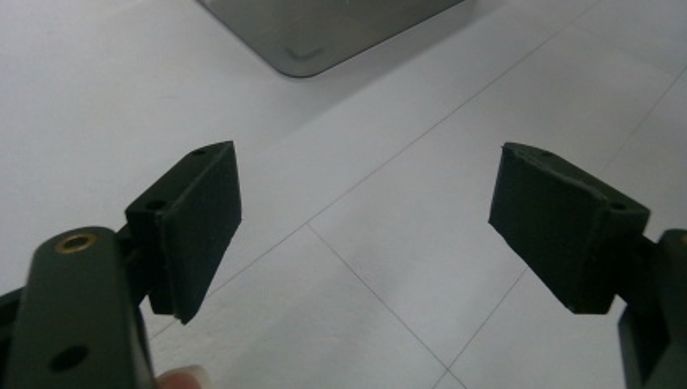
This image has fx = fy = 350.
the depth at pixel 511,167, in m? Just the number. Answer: 0.096
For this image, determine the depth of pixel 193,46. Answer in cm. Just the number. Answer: 24.8
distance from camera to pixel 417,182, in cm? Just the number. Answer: 20.1
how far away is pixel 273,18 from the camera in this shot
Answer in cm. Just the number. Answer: 27.0
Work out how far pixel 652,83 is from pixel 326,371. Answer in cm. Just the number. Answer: 32.0
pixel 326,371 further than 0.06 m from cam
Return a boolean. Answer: True
